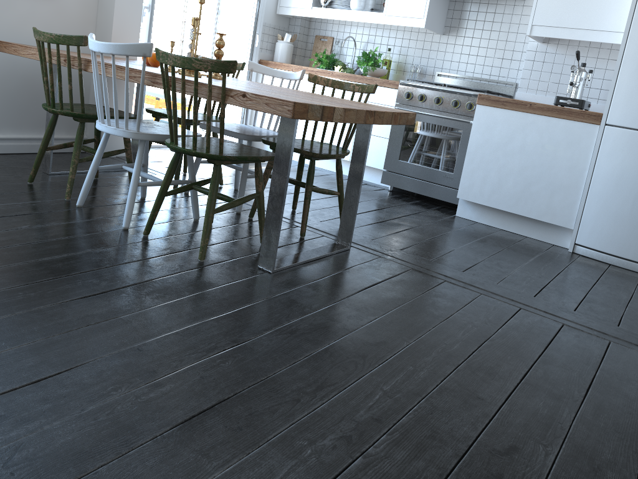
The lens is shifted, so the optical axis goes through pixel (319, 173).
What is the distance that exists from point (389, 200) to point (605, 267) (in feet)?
4.90

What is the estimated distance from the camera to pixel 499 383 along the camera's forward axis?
167 centimetres

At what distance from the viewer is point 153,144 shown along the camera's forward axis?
15.4 ft

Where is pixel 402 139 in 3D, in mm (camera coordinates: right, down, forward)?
(656, -271, 4294)

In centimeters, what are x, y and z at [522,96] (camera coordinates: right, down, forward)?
(157, -59, 424)

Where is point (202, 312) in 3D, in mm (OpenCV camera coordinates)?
(-384, 458, 1813)

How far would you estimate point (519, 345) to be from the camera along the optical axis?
1.96m

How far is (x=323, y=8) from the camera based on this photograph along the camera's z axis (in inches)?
197

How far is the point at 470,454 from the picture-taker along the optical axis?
1315 millimetres

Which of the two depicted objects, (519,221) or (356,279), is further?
(519,221)

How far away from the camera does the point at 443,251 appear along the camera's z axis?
2989mm

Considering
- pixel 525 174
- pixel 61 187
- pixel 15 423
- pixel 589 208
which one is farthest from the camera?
pixel 525 174

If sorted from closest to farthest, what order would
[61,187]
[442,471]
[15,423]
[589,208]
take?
[15,423]
[442,471]
[61,187]
[589,208]

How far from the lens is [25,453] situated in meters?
1.08

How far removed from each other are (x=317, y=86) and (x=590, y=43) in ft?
7.20

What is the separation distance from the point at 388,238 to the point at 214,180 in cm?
119

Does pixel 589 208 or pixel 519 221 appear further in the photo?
pixel 519 221

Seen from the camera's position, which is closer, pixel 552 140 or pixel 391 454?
pixel 391 454

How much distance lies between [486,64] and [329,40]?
62.9 inches

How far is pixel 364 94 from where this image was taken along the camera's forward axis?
15.2 ft

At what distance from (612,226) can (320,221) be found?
1754mm

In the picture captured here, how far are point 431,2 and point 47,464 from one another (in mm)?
4141

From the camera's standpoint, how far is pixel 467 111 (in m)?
3.98
